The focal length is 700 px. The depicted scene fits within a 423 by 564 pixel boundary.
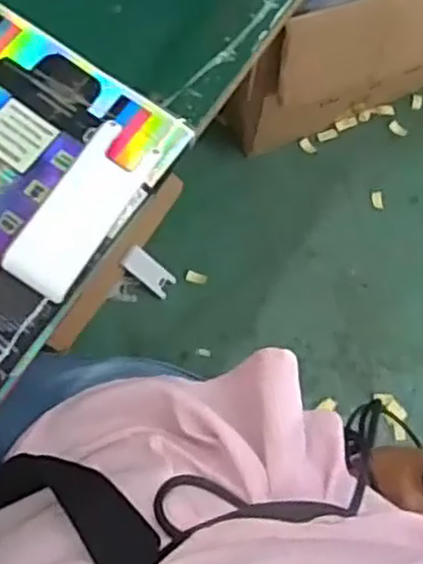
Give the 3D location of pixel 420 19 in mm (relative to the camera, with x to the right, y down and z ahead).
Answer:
(284, -355, 910)

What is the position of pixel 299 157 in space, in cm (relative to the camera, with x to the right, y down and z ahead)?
(15.1, -21.3, 118.5)

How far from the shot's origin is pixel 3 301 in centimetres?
38.9

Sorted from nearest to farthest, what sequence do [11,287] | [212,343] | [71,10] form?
[11,287]
[71,10]
[212,343]

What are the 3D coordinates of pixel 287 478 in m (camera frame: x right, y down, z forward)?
(0.041, 0.105, 0.408)

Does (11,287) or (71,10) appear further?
(71,10)

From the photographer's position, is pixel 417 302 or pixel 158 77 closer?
pixel 158 77

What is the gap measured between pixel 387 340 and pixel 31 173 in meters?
0.848

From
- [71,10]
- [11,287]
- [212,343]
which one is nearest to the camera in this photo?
[11,287]

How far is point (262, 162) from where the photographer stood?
46.03 inches

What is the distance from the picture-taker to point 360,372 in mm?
1142

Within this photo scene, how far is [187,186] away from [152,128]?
74.1 centimetres

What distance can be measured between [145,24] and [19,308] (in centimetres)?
19.8

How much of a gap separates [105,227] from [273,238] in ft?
2.575

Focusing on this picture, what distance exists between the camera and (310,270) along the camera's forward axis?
1.157 m

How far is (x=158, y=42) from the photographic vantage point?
434mm

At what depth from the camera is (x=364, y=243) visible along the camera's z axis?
1.173m

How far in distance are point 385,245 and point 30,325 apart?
0.882m

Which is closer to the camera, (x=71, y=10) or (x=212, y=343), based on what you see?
(x=71, y=10)

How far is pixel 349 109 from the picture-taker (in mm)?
1235

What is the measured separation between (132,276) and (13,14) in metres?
0.684

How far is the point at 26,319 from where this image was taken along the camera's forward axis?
388 mm

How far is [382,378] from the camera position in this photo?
1.138m
